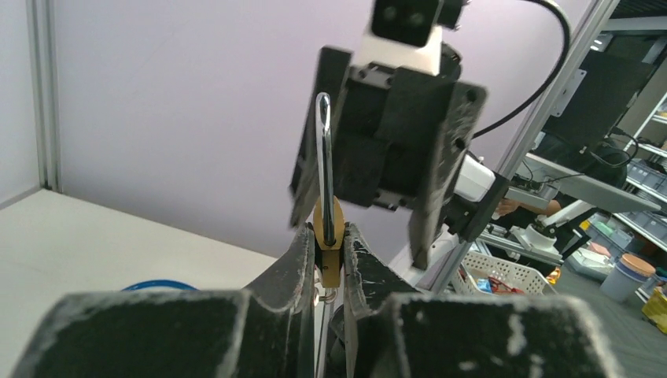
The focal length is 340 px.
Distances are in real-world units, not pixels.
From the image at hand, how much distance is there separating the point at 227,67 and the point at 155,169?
31.5 cm

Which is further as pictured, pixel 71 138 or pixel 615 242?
pixel 615 242

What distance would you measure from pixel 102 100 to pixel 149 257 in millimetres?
371

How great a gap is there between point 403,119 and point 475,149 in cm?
59.2

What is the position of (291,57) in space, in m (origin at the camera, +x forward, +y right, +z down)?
(0.701, -0.091, -0.277)

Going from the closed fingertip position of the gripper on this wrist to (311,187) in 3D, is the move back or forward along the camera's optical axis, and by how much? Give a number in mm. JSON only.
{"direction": "forward", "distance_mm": 46}

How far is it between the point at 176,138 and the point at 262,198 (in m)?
0.241

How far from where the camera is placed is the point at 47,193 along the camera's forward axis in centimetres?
78.8

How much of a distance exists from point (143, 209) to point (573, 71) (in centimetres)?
102.6

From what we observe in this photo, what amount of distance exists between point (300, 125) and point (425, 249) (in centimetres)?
62.7

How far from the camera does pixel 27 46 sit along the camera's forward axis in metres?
0.683

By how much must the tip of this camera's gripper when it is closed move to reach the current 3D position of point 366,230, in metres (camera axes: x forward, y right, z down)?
(0.719, 0.081, 0.085)

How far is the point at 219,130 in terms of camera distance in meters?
0.773

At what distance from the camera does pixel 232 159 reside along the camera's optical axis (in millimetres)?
802

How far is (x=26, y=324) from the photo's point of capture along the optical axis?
518 millimetres

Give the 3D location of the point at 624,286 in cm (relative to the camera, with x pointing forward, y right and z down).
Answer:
(304.3, 262.7, 87.1)

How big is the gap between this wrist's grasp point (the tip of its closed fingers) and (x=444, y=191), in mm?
80

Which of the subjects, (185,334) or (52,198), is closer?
(185,334)

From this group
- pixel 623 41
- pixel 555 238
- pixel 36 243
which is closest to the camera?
pixel 36 243

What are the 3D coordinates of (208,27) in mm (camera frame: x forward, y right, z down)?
(684, -257, -330)

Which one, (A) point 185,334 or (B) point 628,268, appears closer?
(A) point 185,334

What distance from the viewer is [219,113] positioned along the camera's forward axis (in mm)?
756

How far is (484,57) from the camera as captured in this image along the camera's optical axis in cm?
67.7

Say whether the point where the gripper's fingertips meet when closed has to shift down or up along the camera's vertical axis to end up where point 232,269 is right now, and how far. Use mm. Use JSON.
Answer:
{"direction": "down", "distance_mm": 160}

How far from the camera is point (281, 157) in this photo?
0.795 meters

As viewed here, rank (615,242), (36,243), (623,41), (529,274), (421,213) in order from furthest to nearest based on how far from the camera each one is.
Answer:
(615,242)
(623,41)
(529,274)
(36,243)
(421,213)

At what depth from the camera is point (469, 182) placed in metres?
0.465
